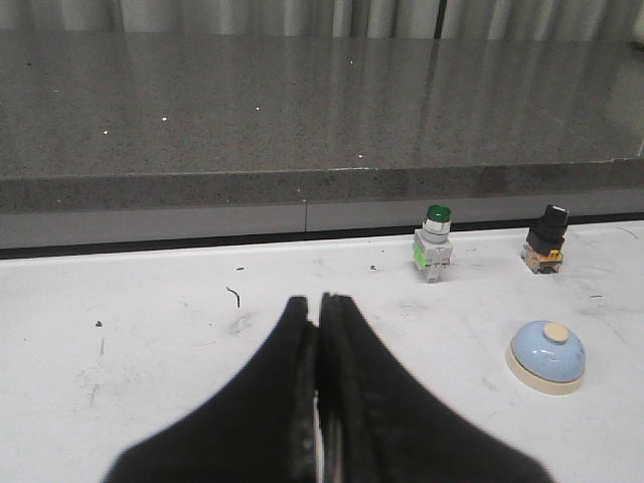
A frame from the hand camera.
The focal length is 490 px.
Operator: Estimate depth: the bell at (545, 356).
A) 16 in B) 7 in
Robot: A)
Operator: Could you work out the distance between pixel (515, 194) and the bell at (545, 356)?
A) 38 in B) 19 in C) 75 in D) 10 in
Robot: D)
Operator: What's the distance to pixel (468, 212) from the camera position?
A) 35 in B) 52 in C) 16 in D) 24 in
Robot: D)
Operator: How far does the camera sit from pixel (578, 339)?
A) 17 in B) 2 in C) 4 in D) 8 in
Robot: A)
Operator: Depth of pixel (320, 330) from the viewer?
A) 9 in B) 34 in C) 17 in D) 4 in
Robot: D)
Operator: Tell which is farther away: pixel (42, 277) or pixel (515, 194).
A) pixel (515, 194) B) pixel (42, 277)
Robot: A)
